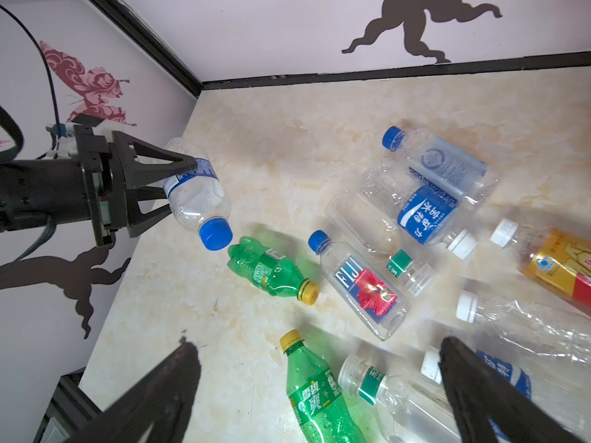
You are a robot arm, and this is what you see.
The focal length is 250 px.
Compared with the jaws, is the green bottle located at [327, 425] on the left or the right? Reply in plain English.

The side of the gripper that the green bottle located at [327, 425] is on is the right.

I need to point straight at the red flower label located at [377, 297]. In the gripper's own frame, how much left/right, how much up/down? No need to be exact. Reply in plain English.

To line the gripper up with the red flower label located at [377, 297] in its own frame, it should move 8 cm to the right and 14 cm down.

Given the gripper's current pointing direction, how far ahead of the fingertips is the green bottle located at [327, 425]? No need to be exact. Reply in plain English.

Only counting the approach direction, the green bottle located at [327, 425] is forward of the fingertip plane by 9 cm.

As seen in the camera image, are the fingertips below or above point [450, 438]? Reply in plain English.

In the camera image, the fingertips are above point [450, 438].

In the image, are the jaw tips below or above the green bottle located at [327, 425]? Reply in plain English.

The jaw tips appear above the green bottle located at [327, 425] in the image.

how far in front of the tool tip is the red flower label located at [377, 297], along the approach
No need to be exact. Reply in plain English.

The approach depth from the fingertips to the red flower label located at [377, 297] is about 17 cm.

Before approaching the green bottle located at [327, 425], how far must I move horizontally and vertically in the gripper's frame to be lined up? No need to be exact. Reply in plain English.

The sideways and vertical offset from the gripper's axis to the green bottle located at [327, 425] is 1 cm to the right and 24 cm down.

